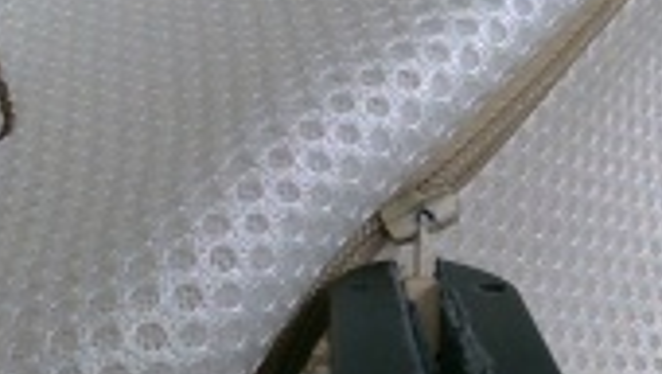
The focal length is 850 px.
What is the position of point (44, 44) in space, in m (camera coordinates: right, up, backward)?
(-0.045, 0.022, -0.136)

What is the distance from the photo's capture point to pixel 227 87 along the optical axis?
0.351 ft

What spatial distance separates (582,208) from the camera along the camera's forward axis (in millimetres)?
141

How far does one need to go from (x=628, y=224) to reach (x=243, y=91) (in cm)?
7.6

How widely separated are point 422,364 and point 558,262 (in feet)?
0.197

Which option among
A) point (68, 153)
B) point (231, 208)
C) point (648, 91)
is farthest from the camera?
point (648, 91)

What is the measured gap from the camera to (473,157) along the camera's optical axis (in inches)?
4.78

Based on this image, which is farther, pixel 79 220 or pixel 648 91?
pixel 648 91

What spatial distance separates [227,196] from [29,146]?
0.126ft

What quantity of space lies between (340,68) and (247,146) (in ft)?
0.048

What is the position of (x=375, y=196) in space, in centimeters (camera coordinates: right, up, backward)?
(0.5, -0.1, -9.8)

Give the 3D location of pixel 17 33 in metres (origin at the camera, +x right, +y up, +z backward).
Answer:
(-0.050, 0.024, -0.140)

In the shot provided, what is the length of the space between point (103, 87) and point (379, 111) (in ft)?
0.148

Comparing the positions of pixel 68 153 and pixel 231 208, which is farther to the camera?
pixel 68 153

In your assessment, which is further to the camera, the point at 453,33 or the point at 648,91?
the point at 648,91

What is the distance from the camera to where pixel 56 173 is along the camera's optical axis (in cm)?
10.8

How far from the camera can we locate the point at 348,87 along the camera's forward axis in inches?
3.84

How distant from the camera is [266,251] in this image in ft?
0.299

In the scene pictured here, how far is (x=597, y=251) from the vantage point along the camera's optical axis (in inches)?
5.54

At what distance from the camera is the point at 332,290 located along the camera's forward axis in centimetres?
9.7

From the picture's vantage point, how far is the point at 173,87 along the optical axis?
0.374ft

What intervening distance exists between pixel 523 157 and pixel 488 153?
0.43 inches

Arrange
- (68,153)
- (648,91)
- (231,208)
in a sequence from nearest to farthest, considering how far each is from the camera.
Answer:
(231,208), (68,153), (648,91)
